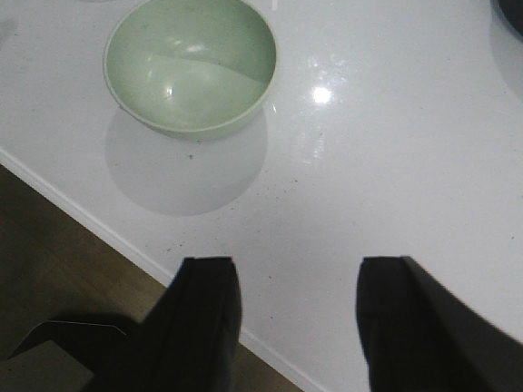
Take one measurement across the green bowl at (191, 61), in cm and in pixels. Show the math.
Real size ≈ 12.9 cm
Edges: (115, 28), (265, 93)
Apparent size = √((265 − 115)² + (93 − 28)²) = 163 px
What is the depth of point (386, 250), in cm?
35.6
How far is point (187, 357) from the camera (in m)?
0.08
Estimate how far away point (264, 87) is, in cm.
37.7
